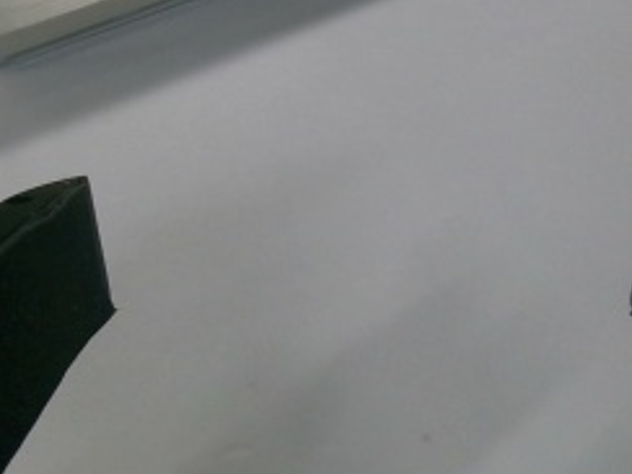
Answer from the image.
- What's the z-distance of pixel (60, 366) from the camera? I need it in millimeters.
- 82 mm
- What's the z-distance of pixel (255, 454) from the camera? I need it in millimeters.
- 145 mm
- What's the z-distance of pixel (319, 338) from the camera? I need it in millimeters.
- 164 mm
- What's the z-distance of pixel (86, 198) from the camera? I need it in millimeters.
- 90 mm
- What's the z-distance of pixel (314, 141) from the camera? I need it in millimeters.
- 207 mm
